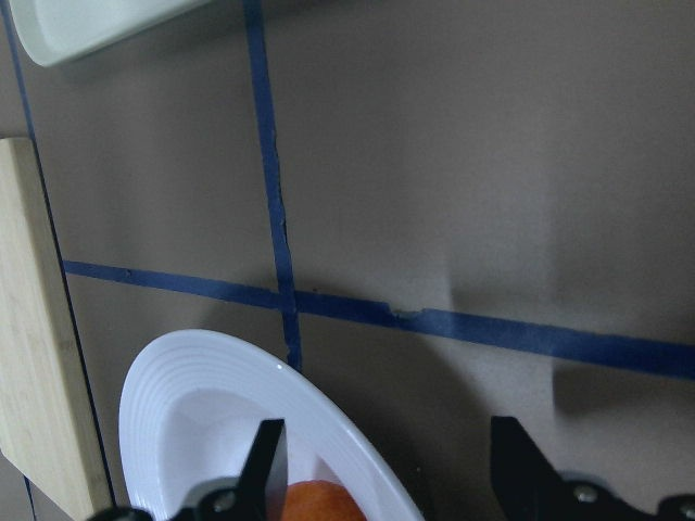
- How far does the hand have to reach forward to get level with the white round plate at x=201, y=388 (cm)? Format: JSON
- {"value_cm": 7.0}
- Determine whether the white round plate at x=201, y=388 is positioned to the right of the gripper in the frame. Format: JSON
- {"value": false}
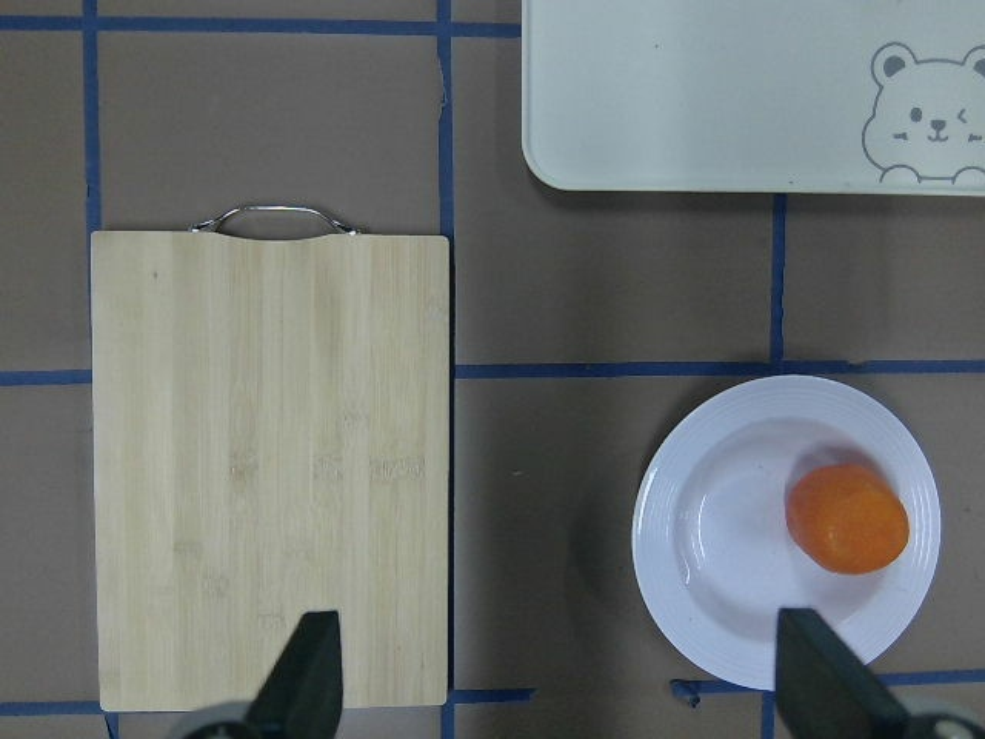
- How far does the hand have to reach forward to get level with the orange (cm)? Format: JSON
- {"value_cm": 29.6}
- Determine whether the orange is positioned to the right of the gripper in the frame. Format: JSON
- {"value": true}
